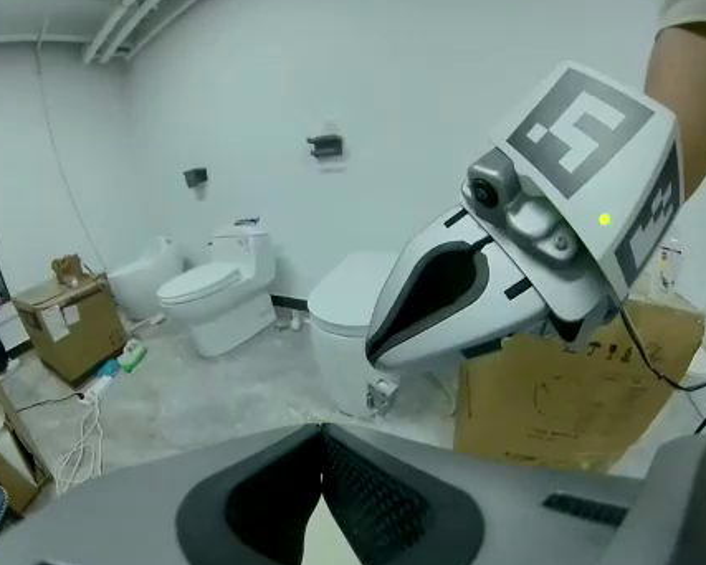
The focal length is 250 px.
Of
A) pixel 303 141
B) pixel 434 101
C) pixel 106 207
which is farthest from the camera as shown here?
pixel 106 207

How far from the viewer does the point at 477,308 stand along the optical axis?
4.85 inches

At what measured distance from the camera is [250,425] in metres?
0.91

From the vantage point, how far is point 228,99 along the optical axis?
150.4 centimetres

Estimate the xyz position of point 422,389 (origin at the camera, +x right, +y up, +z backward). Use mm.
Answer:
(348, -514, -1152)

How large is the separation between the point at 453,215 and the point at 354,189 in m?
1.43

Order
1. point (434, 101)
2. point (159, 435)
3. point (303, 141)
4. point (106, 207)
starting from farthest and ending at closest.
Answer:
point (106, 207) > point (303, 141) > point (434, 101) > point (159, 435)

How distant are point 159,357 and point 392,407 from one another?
1451mm

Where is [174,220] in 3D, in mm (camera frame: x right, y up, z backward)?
(-1759, 657, -2107)

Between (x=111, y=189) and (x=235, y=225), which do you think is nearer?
(x=235, y=225)

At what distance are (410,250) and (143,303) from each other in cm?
233.5

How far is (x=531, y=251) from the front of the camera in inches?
4.38

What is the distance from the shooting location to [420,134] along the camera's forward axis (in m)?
1.27

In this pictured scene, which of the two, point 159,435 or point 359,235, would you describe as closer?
point 159,435

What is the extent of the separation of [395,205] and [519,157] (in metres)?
1.41

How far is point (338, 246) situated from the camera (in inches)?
65.53

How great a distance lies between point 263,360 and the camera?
1.34 m

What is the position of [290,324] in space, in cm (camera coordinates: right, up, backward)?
(-44.9, -30.2, -173.8)

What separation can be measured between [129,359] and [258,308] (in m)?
0.94

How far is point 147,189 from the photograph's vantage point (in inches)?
82.88

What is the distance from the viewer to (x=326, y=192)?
61.27 inches

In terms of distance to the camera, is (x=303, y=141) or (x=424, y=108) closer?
(x=424, y=108)

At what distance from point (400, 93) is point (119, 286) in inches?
95.60
